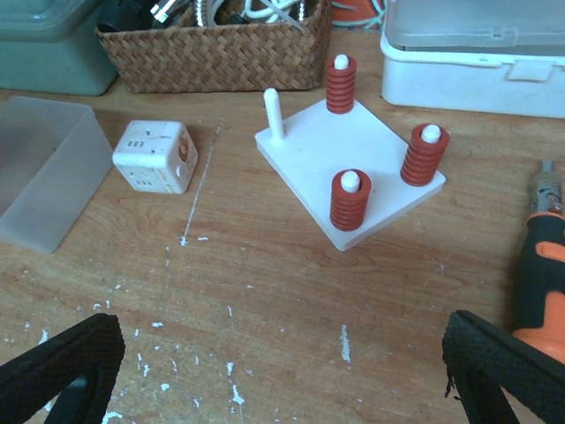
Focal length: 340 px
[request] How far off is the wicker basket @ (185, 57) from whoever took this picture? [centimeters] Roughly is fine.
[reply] 39 cm from the camera.
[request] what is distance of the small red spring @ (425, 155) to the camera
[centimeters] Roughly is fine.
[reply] About 28 cm from the camera.
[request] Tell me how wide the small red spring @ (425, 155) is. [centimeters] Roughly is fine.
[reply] Close to 3 cm.
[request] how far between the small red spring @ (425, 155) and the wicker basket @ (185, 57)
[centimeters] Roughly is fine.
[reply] I get 28 cm.
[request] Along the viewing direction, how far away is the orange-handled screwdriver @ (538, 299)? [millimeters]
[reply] Its depth is about 231 mm.
